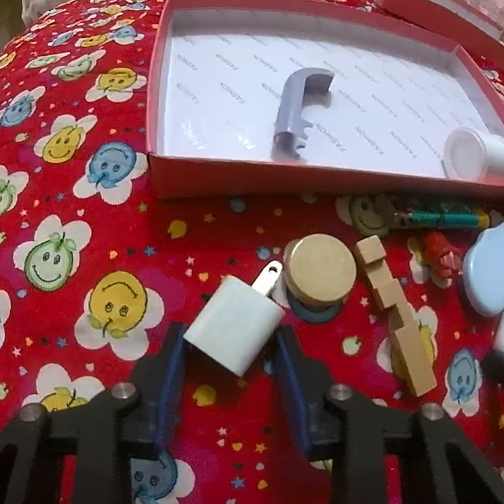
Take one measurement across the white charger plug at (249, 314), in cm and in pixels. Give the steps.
True size ≈ 2.5 cm
Edge pixels: (216, 290), (273, 331)
Apparent size = √((273 − 216)² + (331 − 290)²) = 70 px
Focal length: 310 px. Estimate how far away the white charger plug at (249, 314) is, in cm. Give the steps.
Distance = focal length × true size ÷ apparent size = 310 × 2.5 ÷ 70 = 11.1 cm
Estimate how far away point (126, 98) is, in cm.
17.0
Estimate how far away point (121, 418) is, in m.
0.069
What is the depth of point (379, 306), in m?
0.124
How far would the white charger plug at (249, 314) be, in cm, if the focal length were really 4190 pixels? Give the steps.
Distance = focal length × true size ÷ apparent size = 4190 × 2.5 ÷ 70 = 149.6 cm
